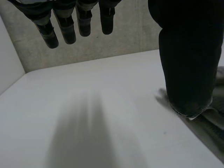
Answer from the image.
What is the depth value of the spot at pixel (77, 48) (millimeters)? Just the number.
638
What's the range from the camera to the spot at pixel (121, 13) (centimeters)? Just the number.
60.5
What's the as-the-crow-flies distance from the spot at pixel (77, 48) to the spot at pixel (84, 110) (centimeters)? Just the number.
41.3
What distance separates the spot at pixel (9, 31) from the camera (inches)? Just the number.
22.1
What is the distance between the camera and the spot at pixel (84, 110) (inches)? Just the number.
12.1
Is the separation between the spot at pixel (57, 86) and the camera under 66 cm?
Yes.
